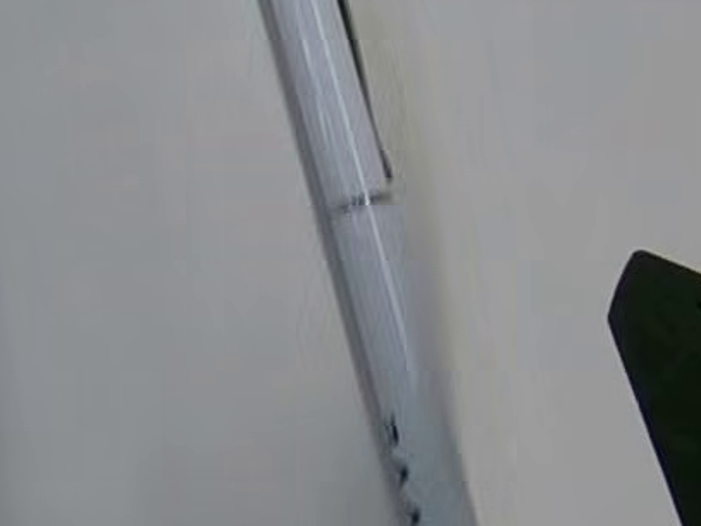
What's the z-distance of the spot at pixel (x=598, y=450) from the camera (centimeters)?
20.3 centimeters

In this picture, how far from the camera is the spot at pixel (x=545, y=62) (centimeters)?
21.5 centimeters

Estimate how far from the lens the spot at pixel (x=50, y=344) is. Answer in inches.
6.9 inches

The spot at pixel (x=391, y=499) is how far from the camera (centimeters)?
18.9 centimeters

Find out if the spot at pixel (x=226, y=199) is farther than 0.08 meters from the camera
yes

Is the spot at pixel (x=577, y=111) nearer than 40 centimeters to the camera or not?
yes

